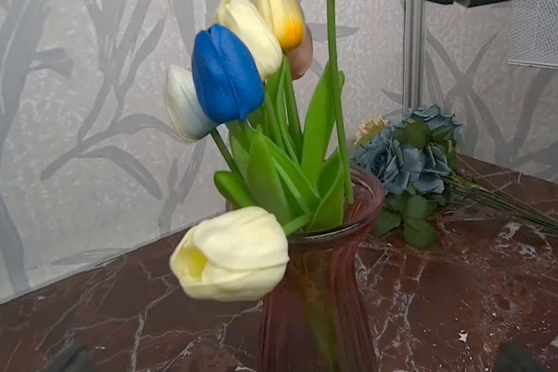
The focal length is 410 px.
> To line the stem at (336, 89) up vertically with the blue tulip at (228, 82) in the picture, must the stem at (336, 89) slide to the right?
No.
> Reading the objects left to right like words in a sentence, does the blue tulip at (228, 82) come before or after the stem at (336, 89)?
Before.
